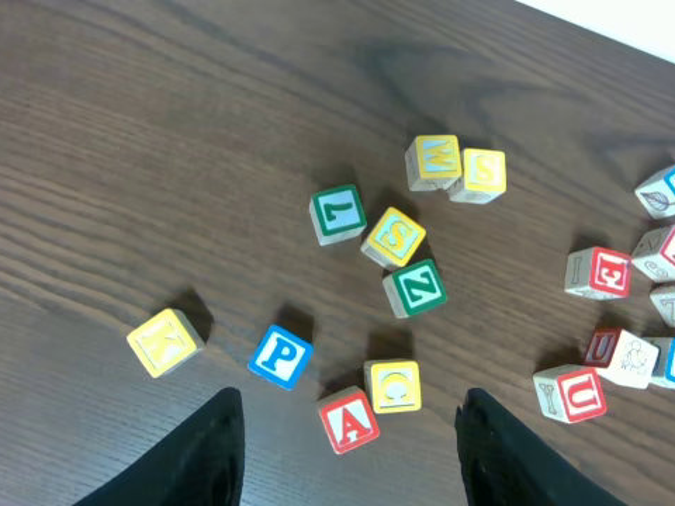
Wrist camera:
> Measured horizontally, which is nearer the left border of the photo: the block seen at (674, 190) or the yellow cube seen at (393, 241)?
the yellow cube
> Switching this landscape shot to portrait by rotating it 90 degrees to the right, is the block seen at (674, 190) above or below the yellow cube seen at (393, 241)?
below
